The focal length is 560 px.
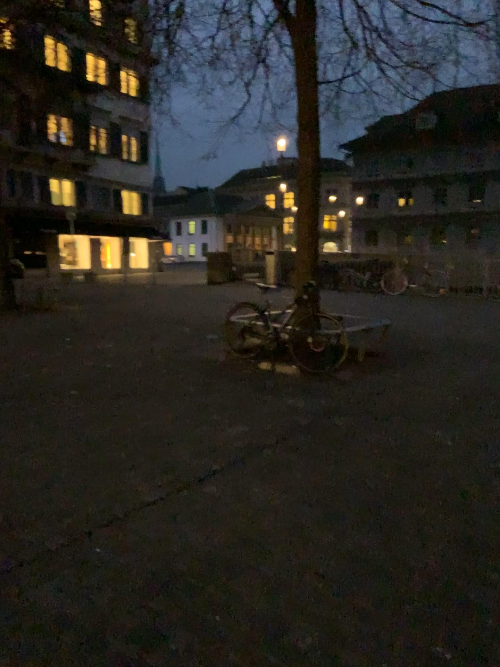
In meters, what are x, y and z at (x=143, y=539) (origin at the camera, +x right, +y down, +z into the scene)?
(-0.48, 0.98, 2.54)

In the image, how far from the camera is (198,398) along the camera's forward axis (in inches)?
192

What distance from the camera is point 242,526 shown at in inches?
106

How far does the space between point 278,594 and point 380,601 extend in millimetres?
389

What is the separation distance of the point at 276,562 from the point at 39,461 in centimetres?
177

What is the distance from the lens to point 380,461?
140 inches

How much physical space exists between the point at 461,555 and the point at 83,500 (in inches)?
73.7

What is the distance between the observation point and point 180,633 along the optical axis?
191cm

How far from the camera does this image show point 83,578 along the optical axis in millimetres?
2229

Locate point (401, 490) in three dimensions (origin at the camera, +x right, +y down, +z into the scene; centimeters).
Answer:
(86, 92, 314)

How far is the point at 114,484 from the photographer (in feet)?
10.2

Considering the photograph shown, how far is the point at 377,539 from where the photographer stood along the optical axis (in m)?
2.59

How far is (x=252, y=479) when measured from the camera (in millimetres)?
3246

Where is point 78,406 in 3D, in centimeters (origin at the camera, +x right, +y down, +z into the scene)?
(-142, 67, 461)

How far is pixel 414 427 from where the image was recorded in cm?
421

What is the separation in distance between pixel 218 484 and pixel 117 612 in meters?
1.19

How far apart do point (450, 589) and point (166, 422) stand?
8.22 ft
